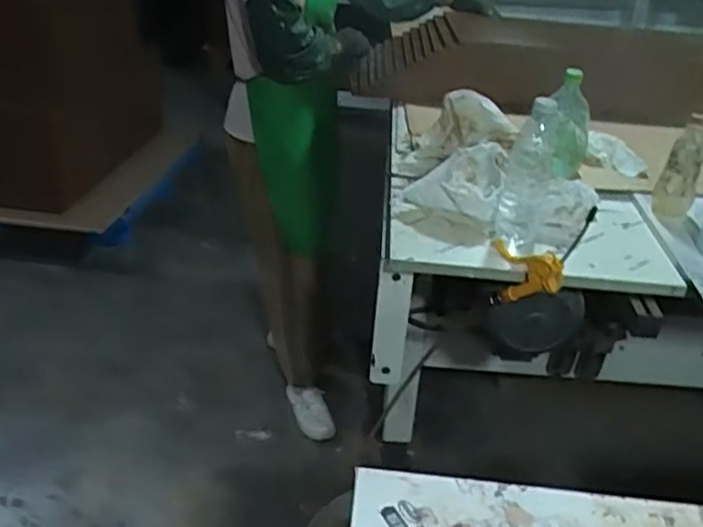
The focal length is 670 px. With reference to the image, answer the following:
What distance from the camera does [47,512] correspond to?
5.160 feet

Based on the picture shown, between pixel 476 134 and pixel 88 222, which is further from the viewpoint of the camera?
pixel 88 222

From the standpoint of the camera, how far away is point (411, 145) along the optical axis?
1.32 metres

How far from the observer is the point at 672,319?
1.49 metres

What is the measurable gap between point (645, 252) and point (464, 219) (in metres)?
0.28

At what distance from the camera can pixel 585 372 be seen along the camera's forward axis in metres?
1.55

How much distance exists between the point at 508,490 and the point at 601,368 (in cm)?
103.2

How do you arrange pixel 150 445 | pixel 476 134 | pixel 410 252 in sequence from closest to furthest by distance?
pixel 410 252 < pixel 476 134 < pixel 150 445

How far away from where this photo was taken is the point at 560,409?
1963 millimetres

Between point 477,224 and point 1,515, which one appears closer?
point 477,224

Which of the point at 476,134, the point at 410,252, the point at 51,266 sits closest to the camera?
the point at 410,252

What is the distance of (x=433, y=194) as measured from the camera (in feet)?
3.60

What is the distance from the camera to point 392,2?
1.75m

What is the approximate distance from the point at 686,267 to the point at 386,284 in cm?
44.9

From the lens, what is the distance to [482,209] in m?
1.05

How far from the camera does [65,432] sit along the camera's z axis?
1.70 meters

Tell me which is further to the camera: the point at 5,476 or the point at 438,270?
the point at 5,476

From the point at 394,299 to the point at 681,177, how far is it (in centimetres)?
51.3

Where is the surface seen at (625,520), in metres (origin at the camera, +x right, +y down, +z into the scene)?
(0.252, 0.236, 0.614)

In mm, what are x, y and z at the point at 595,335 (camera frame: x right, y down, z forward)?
(529, 156, 1446)

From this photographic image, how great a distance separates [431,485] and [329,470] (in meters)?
1.14

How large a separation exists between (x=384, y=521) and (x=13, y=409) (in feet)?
4.75

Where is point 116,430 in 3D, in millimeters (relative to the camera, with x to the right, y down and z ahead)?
(-594, 423, 1720)
